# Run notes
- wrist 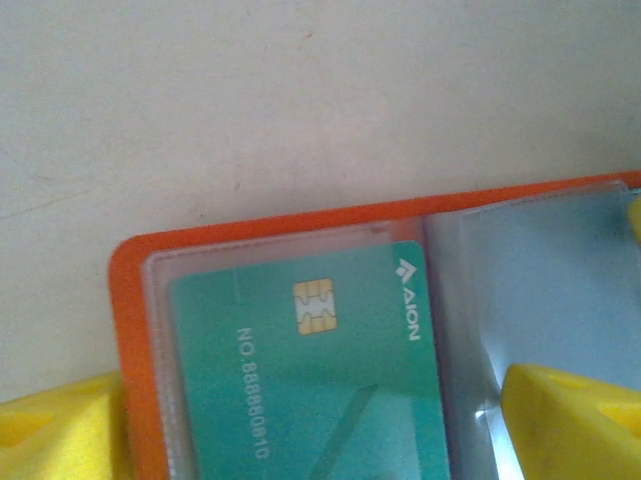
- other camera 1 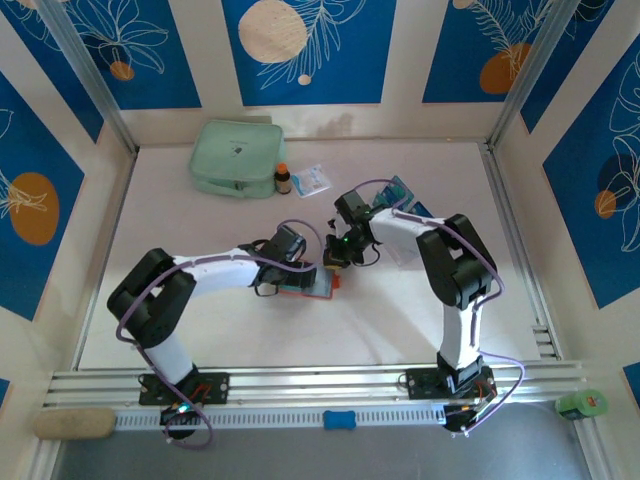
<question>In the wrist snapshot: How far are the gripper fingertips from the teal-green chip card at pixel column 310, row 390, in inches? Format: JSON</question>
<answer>{"value_in": 0.6}</answer>
